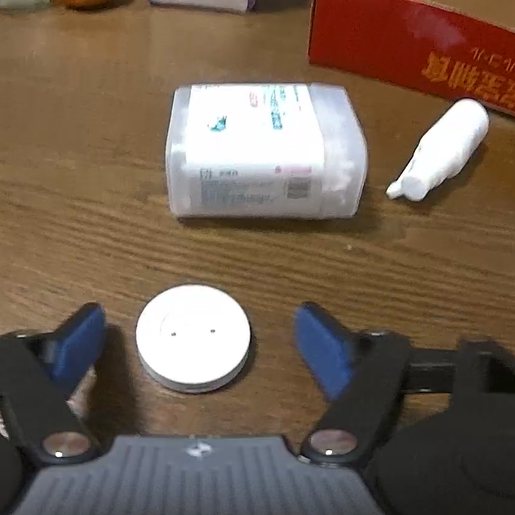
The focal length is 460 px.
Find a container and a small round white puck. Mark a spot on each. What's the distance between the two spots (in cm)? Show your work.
Container: at (276, 151), depth ≈ 17.9 cm
Small round white puck: at (191, 332), depth ≈ 15.6 cm
Offset across the image ≈ 7.4 cm
Depth offset = 17.9 - 15.6 = 2.3 cm
Distance = sqrt(offset across the image^2 + depth offset^2) = sqrt(7.4^2 + 2.3^2) = 7.7 cm
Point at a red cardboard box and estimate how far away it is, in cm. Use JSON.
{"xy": [402, 19], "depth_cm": 27.5}
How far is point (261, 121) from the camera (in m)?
0.193
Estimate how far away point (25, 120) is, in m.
0.271
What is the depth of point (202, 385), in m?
0.145
